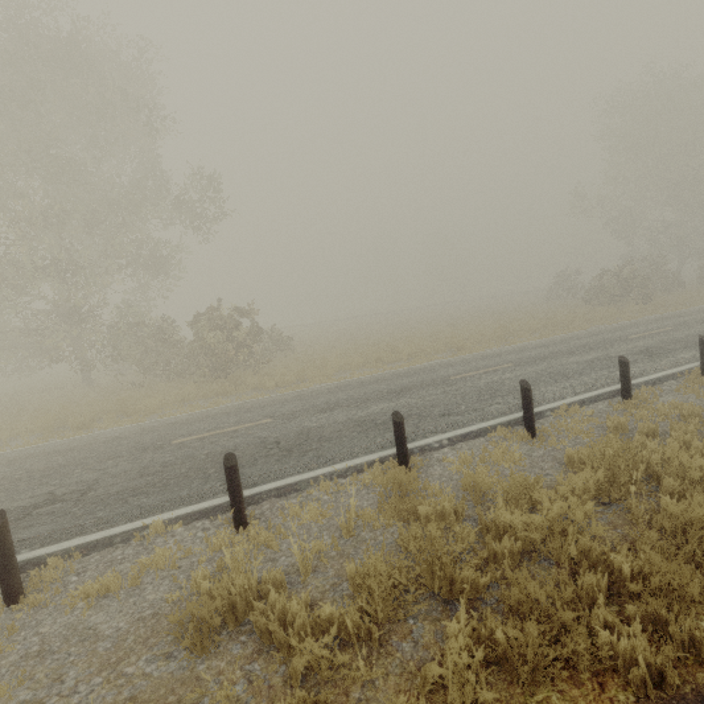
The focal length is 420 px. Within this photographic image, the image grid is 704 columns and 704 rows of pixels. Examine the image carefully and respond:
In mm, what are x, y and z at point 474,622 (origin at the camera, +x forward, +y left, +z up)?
(3533, -1025, -2229)

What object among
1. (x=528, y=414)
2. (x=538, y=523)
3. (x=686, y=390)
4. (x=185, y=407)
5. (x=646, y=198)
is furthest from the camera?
(x=646, y=198)

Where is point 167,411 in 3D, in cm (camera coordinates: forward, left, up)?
(1491, 629, -202)

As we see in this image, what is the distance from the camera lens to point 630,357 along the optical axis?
38.2 ft

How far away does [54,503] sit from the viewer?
7.37 m

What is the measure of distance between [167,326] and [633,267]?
90.7ft

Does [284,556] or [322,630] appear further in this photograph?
[284,556]

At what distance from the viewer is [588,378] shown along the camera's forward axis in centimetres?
1022

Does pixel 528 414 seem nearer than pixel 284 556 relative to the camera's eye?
No

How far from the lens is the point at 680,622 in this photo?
132 inches

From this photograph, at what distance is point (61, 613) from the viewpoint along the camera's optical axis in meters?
4.86

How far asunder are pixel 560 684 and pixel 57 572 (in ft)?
19.1

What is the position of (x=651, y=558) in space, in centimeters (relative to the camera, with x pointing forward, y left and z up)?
(371, -268, -183)

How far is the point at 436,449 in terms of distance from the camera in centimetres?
764

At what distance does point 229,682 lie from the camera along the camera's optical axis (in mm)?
3626

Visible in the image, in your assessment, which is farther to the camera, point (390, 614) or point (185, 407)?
point (185, 407)

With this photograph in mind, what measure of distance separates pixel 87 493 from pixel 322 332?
3025cm

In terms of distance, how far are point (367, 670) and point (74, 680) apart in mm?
2564

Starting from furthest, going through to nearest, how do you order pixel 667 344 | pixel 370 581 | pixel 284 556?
pixel 667 344 → pixel 284 556 → pixel 370 581

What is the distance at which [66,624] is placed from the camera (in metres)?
4.67

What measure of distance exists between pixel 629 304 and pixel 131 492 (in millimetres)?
27715

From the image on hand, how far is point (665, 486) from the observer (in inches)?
197

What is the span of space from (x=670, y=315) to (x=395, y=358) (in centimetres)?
1307
